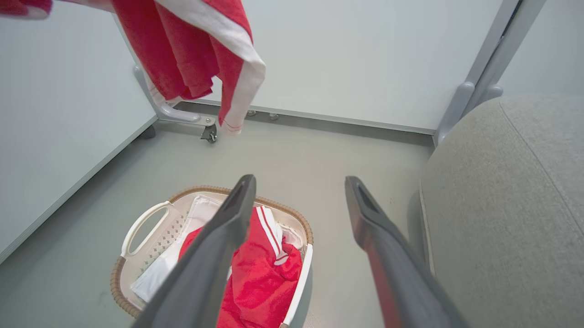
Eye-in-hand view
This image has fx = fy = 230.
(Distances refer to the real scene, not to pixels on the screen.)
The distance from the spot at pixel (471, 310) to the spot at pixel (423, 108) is 21.2 in.
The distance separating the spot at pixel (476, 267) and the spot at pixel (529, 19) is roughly 21.8 in.
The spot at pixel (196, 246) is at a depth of 2.7 in.
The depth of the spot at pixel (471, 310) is 9.7 in.
